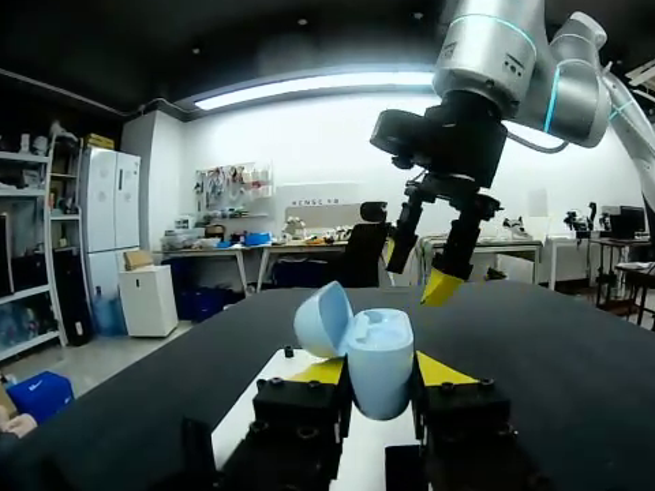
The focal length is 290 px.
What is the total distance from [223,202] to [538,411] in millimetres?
3638

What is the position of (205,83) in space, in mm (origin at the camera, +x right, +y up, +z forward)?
(-1616, 1952, 2944)

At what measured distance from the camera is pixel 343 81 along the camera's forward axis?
2.60 meters

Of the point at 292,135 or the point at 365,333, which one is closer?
the point at 365,333

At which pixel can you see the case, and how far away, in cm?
(380, 368), 9.6 cm

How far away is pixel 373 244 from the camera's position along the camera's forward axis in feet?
6.85

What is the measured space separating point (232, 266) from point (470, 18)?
336.5 cm

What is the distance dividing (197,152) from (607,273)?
5247 mm

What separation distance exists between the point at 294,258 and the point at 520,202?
2570mm

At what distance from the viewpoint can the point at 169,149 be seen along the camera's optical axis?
3.33 m

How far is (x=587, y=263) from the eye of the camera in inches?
93.89

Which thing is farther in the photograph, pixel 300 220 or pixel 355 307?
pixel 300 220

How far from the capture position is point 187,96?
2997 mm

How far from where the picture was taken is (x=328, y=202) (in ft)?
10.31

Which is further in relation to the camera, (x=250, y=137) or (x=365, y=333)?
(x=250, y=137)

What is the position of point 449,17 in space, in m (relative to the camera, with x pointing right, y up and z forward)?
(1.036, 2.244, 1.948)

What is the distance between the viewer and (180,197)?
357.9 centimetres

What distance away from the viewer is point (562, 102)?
7.72 inches
